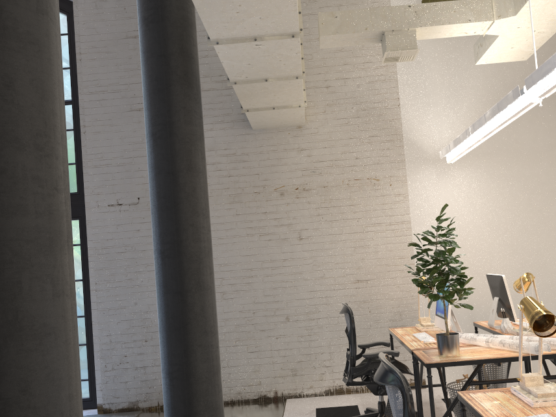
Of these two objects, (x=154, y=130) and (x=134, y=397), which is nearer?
(x=154, y=130)

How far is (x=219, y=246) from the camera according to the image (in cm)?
643

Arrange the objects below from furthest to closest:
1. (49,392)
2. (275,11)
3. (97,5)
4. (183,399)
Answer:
(97,5), (183,399), (275,11), (49,392)

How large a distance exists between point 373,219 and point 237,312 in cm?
182

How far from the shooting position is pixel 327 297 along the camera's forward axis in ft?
20.7

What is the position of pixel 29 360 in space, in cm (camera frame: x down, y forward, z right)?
(52, 198, -84)

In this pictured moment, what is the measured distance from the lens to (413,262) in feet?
20.6

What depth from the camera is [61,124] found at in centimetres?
225

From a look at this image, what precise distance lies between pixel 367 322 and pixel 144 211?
2.78m

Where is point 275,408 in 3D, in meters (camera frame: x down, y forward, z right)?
(2.07, 5.88, -0.03)

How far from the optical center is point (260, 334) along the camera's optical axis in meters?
6.32

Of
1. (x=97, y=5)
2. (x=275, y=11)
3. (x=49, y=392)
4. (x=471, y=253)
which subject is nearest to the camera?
(x=49, y=392)

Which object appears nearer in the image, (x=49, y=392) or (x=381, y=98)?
(x=49, y=392)

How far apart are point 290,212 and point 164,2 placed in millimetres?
2498

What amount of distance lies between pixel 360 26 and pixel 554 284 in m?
3.80

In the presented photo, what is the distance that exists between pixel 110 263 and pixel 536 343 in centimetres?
454

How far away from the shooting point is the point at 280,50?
4143 mm

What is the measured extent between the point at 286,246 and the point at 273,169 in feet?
2.88

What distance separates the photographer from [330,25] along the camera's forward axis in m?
4.19

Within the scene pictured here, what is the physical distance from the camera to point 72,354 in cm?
214

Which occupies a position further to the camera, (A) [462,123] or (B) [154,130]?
(A) [462,123]

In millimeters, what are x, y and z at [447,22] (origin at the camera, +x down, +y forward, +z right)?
(-1335, 4139, 1215)

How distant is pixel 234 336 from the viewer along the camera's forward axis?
634 centimetres
